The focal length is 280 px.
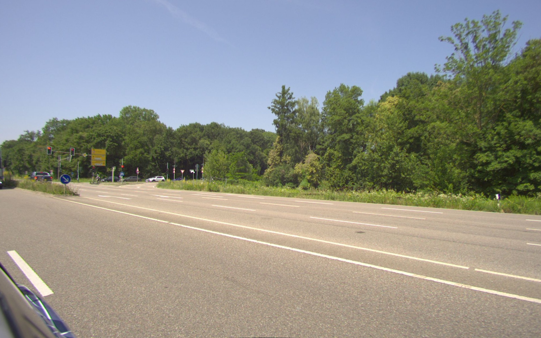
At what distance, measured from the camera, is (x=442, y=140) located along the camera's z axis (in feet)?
139

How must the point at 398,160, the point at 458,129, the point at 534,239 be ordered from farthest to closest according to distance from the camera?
the point at 398,160 > the point at 458,129 > the point at 534,239

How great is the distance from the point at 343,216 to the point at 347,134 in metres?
40.2

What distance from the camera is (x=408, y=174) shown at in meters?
42.7

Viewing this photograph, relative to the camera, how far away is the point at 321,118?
61.1 meters

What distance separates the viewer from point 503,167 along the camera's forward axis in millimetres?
21958

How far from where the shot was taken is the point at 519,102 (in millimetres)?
24164

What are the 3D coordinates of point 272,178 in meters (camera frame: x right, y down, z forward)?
(1.11, 2.06, 54.96)

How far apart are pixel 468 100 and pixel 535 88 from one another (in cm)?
527

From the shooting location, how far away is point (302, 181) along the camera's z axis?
52462 millimetres

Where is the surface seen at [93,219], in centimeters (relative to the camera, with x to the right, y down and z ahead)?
(-566, 163, 921)

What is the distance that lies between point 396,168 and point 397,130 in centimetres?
660

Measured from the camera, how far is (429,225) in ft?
29.9

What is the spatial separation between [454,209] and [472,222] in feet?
22.1

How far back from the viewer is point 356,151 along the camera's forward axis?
48.7 meters

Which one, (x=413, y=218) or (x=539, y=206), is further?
(x=539, y=206)

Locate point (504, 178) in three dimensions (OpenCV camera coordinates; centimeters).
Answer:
(2111, 88, 2494)

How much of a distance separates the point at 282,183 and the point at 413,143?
78.5 feet

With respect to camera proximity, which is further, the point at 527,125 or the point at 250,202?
the point at 527,125

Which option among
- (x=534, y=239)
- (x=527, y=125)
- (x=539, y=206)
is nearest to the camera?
(x=534, y=239)

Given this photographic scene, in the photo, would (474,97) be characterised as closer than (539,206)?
No

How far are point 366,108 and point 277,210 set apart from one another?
127 feet

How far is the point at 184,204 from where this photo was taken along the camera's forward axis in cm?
1507
